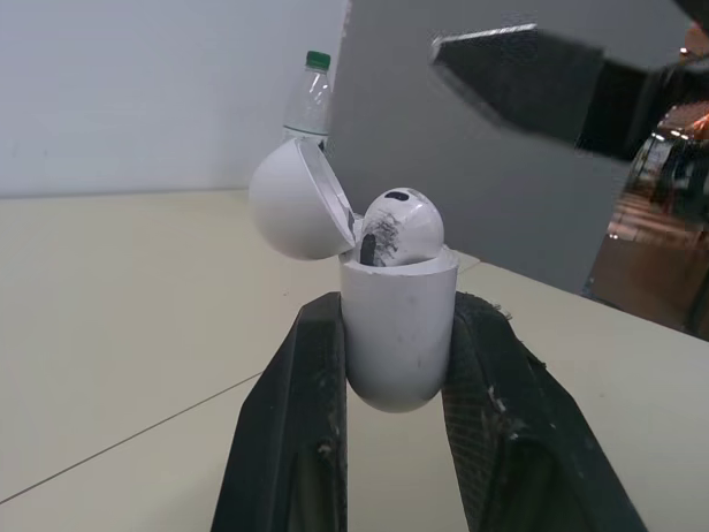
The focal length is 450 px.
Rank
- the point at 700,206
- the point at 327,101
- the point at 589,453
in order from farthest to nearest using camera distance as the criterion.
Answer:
the point at 327,101, the point at 700,206, the point at 589,453

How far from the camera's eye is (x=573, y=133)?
121mm

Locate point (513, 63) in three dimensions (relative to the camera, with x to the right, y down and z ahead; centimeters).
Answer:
(3.9, -4.9, 11.1)

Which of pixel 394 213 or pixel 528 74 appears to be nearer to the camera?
pixel 394 213

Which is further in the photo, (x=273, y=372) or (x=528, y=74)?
(x=528, y=74)

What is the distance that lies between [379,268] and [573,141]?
0.270 feet

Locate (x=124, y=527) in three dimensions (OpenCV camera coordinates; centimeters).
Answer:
(-9.1, 10.4, 17.7)

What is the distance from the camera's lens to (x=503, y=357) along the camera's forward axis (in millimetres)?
69

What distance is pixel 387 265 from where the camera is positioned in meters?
0.07

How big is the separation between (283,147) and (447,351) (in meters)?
0.04

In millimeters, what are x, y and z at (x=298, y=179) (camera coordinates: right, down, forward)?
(-9, -14, 72)

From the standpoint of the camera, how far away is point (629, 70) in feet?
0.39

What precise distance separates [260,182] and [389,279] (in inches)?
1.04

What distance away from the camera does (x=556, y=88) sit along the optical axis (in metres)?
0.12

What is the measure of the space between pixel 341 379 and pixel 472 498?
0.089 ft

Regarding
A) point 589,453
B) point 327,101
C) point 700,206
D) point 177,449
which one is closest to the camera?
point 589,453

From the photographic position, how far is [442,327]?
76 millimetres

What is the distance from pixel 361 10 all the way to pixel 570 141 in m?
0.86

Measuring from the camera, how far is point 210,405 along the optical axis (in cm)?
25.3

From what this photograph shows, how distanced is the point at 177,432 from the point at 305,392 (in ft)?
0.65

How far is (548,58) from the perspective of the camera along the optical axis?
113 mm

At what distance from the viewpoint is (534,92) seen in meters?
0.11

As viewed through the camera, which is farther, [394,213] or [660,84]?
[660,84]
